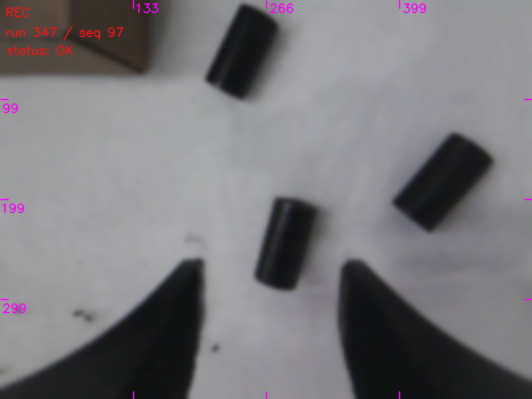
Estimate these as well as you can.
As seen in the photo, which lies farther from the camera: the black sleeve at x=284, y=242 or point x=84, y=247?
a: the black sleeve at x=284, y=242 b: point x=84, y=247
b: point x=84, y=247

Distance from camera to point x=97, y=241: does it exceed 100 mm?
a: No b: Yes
b: Yes

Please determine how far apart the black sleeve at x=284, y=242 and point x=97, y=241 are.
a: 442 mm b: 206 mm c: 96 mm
c: 96 mm

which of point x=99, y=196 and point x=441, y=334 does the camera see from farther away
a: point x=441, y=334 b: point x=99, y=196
b: point x=99, y=196

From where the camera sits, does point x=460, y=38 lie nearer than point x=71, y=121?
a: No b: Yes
b: Yes

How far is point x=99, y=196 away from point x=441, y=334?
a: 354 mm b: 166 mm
b: 166 mm

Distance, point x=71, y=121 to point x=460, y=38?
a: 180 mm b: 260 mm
a: 180 mm

